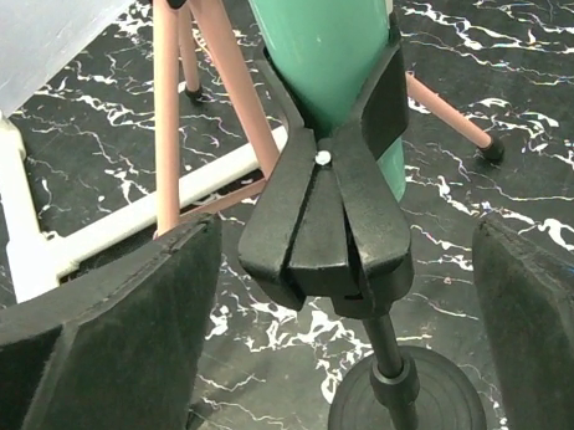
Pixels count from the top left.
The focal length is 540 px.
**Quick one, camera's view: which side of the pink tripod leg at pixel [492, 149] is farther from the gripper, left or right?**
Right.

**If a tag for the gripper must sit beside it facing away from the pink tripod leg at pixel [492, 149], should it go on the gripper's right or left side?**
Left.

